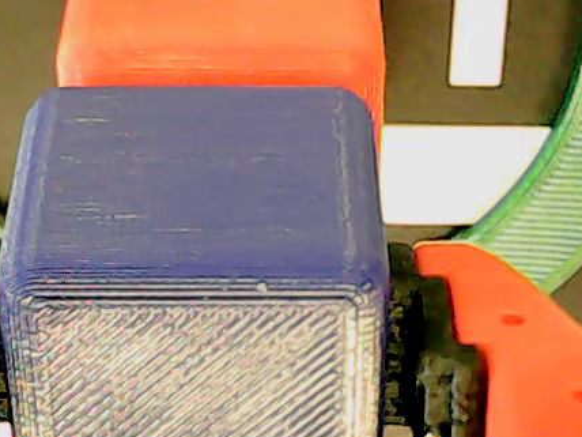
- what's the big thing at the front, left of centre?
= a blue block with rounded edges
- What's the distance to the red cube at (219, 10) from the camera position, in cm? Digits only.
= 6.3
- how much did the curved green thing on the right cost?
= i can't tell its price from a photo.
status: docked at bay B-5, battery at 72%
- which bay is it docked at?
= bay B-5
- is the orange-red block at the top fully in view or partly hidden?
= it's partly hidden behind the thing in front of it and cut off by the top edge.
